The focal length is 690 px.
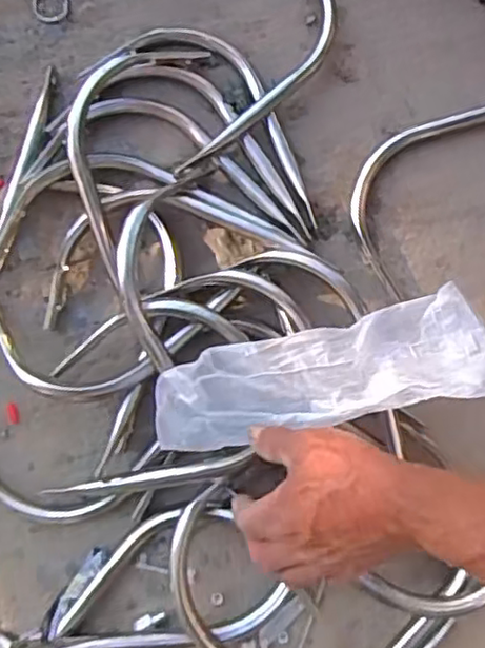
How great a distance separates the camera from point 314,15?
60.9 centimetres

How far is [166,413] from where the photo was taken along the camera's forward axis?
1.843 feet

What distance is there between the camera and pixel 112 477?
0.596 m

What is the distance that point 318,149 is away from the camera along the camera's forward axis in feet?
1.999

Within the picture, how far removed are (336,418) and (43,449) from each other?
10.09 inches

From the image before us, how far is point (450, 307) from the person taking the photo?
0.554 meters

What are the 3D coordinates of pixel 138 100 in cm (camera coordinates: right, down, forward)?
(-9.6, -20.8, 60.4)

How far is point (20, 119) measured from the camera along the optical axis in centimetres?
62.1

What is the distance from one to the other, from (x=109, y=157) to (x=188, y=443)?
252mm

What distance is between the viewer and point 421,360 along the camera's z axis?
0.552 m

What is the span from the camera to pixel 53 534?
621mm

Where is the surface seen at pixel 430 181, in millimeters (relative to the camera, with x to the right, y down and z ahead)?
(172, -133, 613)

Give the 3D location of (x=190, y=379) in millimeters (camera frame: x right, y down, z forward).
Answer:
(-39, 36, 539)

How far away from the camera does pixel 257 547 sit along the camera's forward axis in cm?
52.1

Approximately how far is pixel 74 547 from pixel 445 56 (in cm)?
54.5

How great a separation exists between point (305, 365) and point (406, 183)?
0.646 feet
